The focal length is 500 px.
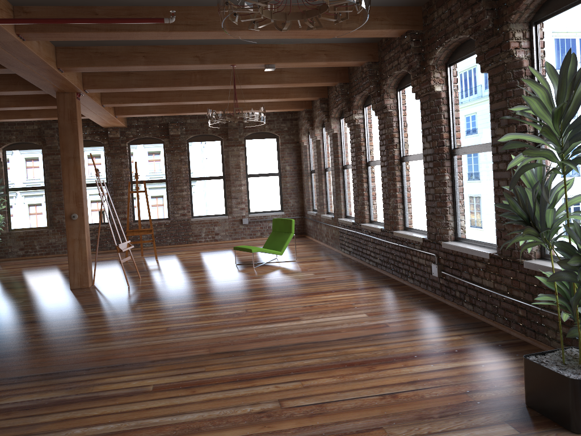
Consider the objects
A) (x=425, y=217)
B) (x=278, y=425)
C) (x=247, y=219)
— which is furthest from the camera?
(x=247, y=219)

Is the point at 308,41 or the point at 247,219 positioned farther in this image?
the point at 247,219

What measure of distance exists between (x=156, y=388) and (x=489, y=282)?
3.15 m

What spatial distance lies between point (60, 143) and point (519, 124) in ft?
21.6

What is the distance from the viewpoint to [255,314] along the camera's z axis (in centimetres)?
570

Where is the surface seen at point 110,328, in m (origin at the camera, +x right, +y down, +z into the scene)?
(-1.96, 1.46, 5.47)

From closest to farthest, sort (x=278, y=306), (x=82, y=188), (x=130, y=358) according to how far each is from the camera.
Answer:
(x=130, y=358) < (x=278, y=306) < (x=82, y=188)

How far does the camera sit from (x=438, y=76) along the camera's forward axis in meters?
5.67

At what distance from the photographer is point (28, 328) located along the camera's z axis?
5681mm

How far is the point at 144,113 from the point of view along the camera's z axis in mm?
10882

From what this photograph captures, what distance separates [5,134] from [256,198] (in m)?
6.32

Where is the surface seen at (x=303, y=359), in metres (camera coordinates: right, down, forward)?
(0.11, 1.37, 4.18)

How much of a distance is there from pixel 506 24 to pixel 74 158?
6.42 metres

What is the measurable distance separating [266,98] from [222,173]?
3.88 m

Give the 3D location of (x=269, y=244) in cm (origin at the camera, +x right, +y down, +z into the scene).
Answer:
(-40, 95, 954)

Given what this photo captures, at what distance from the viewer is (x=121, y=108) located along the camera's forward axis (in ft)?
35.4

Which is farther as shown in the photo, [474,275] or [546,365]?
[474,275]

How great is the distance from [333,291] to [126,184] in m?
7.83

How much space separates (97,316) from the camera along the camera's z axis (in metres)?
6.06

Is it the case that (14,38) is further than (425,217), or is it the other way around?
(425,217)

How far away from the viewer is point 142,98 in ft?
31.1

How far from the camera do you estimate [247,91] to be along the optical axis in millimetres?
9807

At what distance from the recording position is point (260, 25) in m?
3.01
